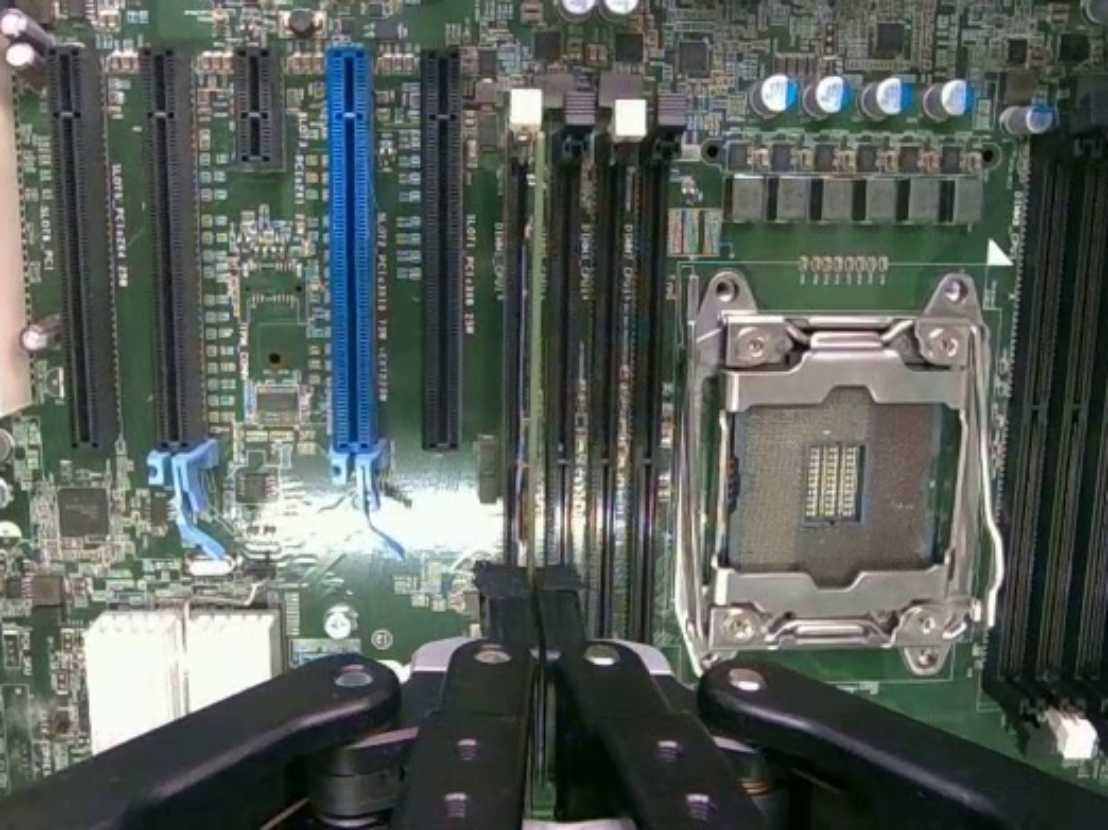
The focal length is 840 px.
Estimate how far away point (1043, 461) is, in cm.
20.6
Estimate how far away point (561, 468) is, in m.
0.20
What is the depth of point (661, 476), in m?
0.20
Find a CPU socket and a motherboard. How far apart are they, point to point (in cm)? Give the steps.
CPU socket: at (833, 459), depth ≈ 20.3 cm
Motherboard: at (342, 236), depth ≈ 18.8 cm
Difference in the image plane ≈ 12.8 cm
Depth difference = 20.3 - 18.8 = 1.5 cm
Straight-line distance = √(difference in the image plane² + depth difference²) = √(12.8² + 1.5²) = 12.9 cm
